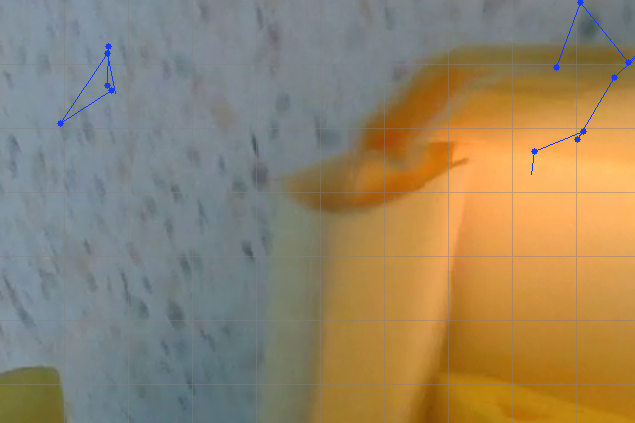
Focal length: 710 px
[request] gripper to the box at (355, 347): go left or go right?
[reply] right
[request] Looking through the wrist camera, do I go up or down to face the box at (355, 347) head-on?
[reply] up
